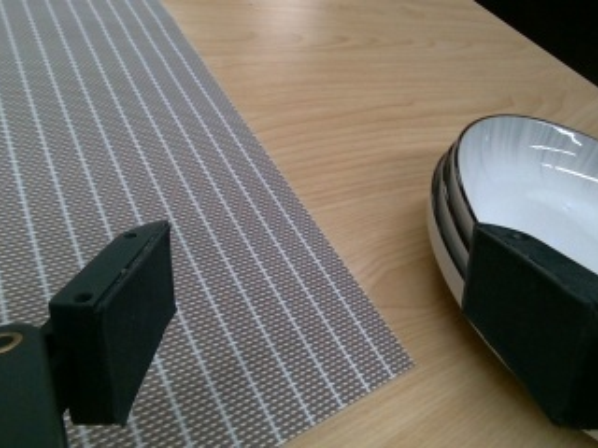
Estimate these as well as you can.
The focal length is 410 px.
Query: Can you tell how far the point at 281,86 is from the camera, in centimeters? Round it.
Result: The camera is 27 centimeters from the point at 281,86.
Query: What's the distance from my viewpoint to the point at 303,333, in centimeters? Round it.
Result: It's about 15 centimeters away.
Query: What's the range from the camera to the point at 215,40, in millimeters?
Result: Somewhere near 281 millimeters.
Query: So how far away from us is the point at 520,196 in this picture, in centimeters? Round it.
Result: It's roughly 23 centimeters from the lens.
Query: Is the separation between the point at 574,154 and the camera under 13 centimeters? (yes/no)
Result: No.
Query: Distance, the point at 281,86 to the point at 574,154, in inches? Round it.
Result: 7 inches or so.
